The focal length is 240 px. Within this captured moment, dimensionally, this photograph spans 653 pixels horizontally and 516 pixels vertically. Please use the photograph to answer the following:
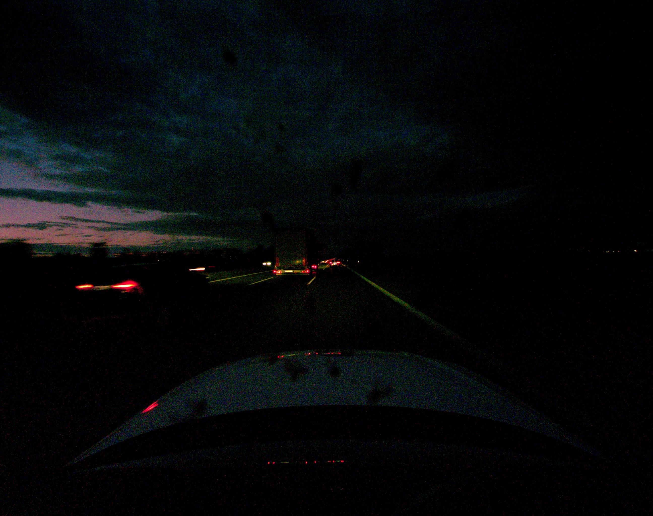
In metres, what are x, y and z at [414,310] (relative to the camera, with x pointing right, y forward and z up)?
(2.41, 7.04, -1.52)

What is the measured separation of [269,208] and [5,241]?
31.0m

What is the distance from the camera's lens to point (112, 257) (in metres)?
37.7

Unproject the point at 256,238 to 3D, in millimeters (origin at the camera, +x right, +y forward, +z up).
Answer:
(-5357, 17468, 1242)

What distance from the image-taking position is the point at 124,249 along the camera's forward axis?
40051mm

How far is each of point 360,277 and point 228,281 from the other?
9962mm

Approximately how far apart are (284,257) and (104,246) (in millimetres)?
30007

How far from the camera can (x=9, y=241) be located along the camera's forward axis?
25917 millimetres

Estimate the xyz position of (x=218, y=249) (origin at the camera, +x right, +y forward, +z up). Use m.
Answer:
(-32.67, 70.98, 2.01)

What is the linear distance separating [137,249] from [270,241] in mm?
38571

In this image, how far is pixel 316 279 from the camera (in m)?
18.1

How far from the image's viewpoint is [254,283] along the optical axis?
1562cm

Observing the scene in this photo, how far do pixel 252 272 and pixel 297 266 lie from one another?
1221 cm

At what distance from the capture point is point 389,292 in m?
10.6

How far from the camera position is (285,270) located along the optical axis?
1773 centimetres

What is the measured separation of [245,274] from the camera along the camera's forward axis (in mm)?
25418

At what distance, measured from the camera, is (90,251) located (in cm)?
3189
